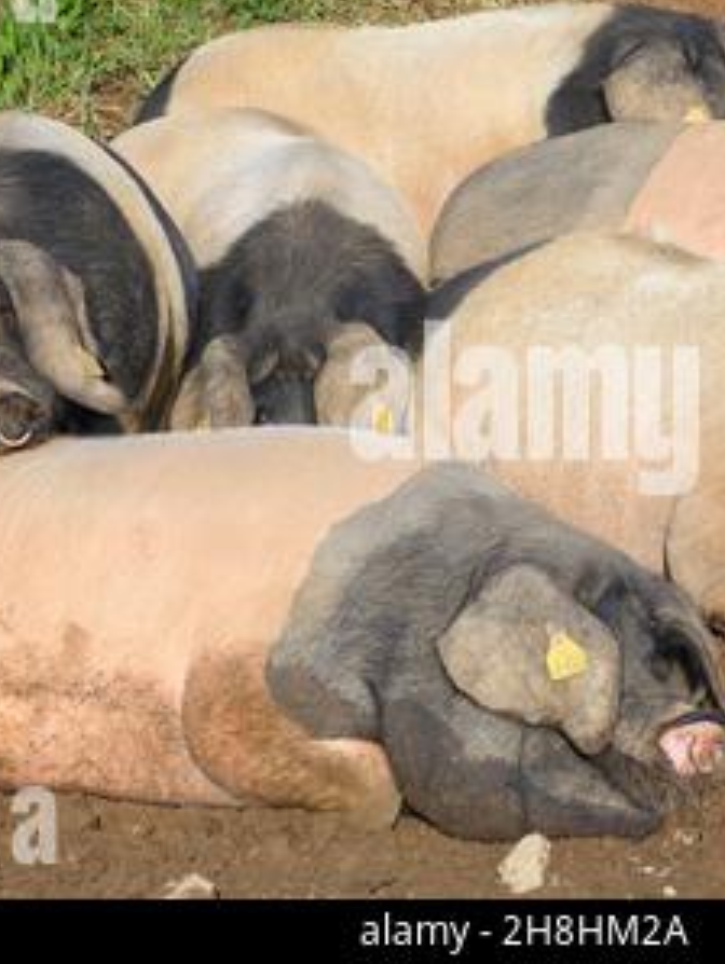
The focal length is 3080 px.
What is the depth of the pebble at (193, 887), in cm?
639.5
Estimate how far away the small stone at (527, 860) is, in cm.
635.9
